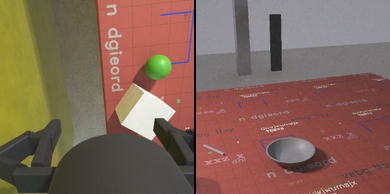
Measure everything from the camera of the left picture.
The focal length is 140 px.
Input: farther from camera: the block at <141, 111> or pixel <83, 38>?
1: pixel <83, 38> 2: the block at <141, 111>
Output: 1
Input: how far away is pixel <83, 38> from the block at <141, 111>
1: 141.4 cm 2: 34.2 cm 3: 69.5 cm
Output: 3
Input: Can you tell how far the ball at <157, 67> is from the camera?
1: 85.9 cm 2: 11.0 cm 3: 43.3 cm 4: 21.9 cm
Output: 4
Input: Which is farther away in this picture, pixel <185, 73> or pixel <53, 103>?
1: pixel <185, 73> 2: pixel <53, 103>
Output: 2
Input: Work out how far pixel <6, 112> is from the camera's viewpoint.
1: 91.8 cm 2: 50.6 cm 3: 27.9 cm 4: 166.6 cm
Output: 3
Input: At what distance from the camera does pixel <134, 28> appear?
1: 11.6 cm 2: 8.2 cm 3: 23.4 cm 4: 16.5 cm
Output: 3
